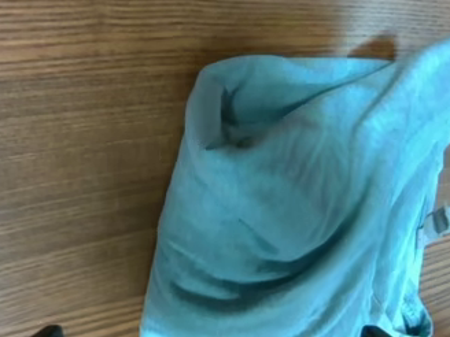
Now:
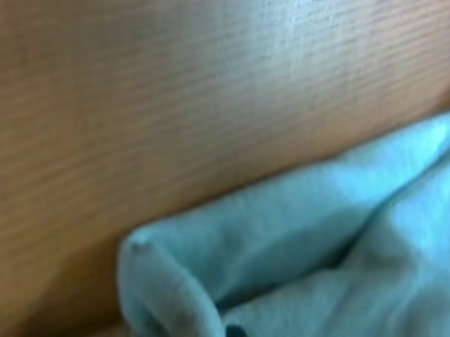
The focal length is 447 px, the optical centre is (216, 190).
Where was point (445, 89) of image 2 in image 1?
[366, 43]
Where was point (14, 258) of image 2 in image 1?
[138, 28]
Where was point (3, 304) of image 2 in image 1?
[127, 47]
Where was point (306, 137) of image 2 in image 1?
[280, 33]
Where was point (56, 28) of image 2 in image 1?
out of view
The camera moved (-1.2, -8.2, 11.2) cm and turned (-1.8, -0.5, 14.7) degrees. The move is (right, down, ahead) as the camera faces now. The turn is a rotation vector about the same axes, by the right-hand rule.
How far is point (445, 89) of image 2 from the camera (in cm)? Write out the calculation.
In image 1: (366, 43)
Lens distortion: small
Corrected for the turn = (366, 43) rotated by (1.8, 0.5, -14.7) degrees = (327, -7)
Disparity in x = 327 - 445 = -118 px
Pixels from centre = 327 - 216 = 111 px
Depth = (focal length × move right - pixels from centre × move ahead) / disparity = (447 × (-1.2) - 111 × 11.2) / (-118) = (-536.4 - 1243.2) / (-118) = -1779.6 / (-118) = 15.1 cm
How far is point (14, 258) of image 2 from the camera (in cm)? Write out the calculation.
In image 1: (138, 28)
Lens distortion: small
Corrected for the turn = (138, 28) rotated by (1.8, 0.5, -14.7) degrees = (100, 37)
Disparity in y = 37 - 258 = -221 px
Pixels from centre = 37 - 190 = -153 px
Depth = (focal length × move down - pixels from centre × move ahead) / disparity = (447 × (-8.2) - (-153) × 11.2) / (-221) = (-3665.4 - (-1713.6)) / (-221) = -1951.8 / (-221) = 8.8 cm
